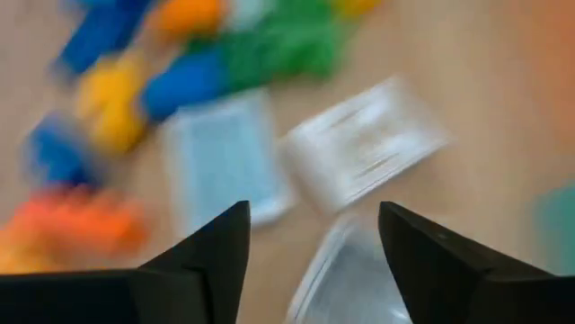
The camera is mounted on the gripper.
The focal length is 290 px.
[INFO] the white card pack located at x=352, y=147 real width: 0.071 m
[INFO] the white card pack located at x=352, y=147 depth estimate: 0.220 m
